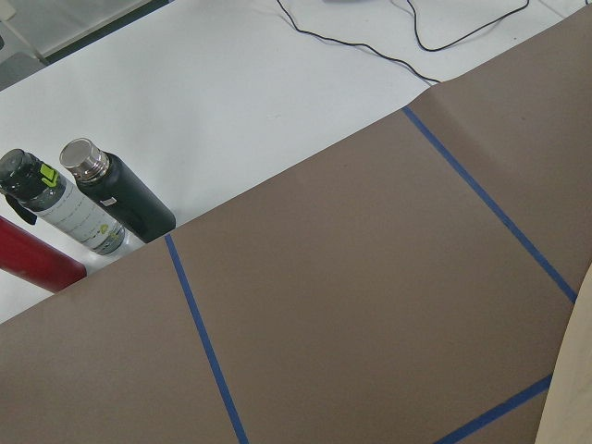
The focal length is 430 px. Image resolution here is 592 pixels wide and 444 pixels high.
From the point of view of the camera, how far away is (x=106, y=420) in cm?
52.6

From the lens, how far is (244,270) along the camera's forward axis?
57.9 centimetres

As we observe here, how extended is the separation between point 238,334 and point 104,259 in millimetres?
339

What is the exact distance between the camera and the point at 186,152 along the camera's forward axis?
831 millimetres

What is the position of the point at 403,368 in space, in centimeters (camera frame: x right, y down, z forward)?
(12.1, 16.2, 48.4)

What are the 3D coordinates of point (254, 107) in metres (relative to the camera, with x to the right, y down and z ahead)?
(-0.082, -0.231, 0.849)

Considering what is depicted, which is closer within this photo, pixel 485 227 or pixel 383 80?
pixel 485 227

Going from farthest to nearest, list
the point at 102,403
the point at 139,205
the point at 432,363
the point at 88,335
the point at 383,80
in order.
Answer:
the point at 383,80
the point at 139,205
the point at 88,335
the point at 102,403
the point at 432,363

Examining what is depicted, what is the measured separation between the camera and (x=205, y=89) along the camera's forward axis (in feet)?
2.951

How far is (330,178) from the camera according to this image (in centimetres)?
61.6

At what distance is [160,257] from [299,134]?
34.4 centimetres

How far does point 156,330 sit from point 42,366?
0.166 m

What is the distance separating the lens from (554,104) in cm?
59.9

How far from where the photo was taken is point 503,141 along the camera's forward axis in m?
0.588

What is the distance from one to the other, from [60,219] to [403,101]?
1.985ft

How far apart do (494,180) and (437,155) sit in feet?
0.269

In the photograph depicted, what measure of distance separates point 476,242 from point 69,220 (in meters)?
0.576

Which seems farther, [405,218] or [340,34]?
[340,34]

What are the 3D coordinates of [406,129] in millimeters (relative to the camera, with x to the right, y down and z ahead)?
(160, -138, 628)

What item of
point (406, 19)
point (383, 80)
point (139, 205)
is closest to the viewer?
point (139, 205)

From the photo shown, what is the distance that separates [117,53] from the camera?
1012mm

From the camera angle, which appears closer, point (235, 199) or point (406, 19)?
point (235, 199)

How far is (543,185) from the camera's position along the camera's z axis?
548 millimetres
